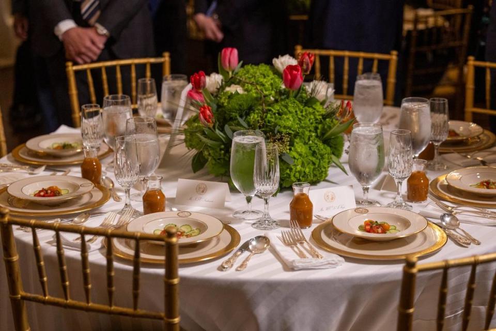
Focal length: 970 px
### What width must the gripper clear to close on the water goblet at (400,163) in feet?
0.2

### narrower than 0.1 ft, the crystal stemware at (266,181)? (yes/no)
no

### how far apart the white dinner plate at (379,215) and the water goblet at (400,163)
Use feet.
0.5

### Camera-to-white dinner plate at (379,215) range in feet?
7.5

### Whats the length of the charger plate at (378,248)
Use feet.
1.0

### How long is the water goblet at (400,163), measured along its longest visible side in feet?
0.6

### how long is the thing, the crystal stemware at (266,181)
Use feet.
0.7

